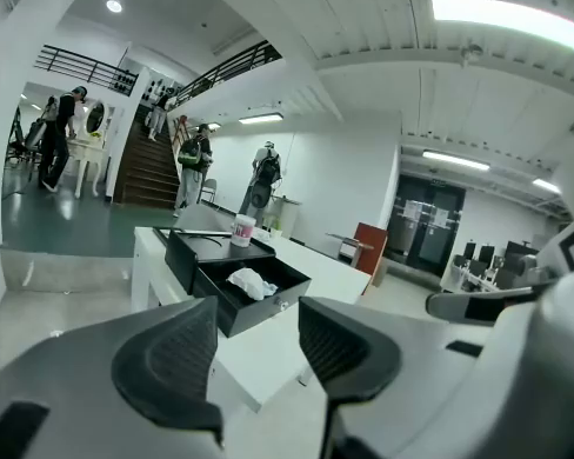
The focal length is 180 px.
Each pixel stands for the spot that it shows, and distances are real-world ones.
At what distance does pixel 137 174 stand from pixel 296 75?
3.130 m

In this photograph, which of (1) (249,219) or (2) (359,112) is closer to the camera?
(1) (249,219)

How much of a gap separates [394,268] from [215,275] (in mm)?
5391

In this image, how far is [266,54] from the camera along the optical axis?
7.972 feet

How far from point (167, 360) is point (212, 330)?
0.041 m

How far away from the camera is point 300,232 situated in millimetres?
3290

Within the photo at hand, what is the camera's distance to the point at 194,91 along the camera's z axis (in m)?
3.723

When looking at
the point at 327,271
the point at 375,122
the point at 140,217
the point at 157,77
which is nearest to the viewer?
the point at 327,271

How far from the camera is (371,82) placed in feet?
6.311

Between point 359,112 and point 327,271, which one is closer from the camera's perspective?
point 327,271

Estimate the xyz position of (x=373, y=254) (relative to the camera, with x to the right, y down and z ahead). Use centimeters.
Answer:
(132.0, 39.8, 264.1)

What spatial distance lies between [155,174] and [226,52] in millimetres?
4211

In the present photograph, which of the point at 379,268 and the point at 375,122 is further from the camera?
the point at 379,268

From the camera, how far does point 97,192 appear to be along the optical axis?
6.285 ft

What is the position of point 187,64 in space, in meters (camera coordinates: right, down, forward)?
(-2.891, -5.034, 3.525)

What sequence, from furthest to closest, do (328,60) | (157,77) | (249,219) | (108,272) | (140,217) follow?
1. (157,77)
2. (140,217)
3. (328,60)
4. (108,272)
5. (249,219)

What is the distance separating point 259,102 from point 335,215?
273.9 centimetres

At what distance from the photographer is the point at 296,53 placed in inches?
58.23

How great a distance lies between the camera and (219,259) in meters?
0.342

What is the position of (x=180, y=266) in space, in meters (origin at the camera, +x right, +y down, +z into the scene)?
(-0.209, 0.078, 0.314)

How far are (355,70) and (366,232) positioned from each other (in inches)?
87.33

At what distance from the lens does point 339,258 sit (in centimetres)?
258.2

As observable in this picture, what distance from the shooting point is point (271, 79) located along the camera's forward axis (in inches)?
86.57
